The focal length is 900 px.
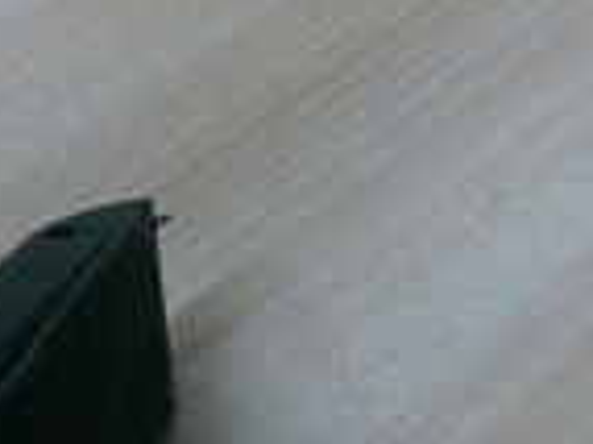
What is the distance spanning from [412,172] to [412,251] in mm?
11

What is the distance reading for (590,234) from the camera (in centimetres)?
11.0

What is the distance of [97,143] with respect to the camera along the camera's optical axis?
126mm

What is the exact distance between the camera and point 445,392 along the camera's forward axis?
10.5 centimetres

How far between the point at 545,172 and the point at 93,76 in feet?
0.210

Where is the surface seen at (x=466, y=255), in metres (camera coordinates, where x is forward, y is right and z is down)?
(0.112, 0.021, 0.004)

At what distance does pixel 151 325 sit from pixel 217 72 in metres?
0.050

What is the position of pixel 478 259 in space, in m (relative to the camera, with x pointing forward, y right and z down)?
(0.111, 0.023, 0.005)

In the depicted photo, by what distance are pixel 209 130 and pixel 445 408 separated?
49mm

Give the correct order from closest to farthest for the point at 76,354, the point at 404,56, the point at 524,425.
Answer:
the point at 76,354 → the point at 524,425 → the point at 404,56

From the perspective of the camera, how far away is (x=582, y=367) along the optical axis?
10.3cm

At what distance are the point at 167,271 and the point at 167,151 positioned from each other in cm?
1.7

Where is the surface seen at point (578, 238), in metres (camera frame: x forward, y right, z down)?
(0.110, 0.036, 0.002)

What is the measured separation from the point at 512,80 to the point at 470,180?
0.66 inches

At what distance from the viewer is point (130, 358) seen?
0.087 m

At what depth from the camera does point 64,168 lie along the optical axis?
0.125 meters

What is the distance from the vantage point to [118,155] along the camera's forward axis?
12.5 centimetres

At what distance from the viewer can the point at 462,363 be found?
106mm

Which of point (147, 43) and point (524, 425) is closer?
point (524, 425)

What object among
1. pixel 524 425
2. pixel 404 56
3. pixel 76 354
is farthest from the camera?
pixel 404 56

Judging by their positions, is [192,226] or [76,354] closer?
[76,354]

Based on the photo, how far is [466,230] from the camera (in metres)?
0.113
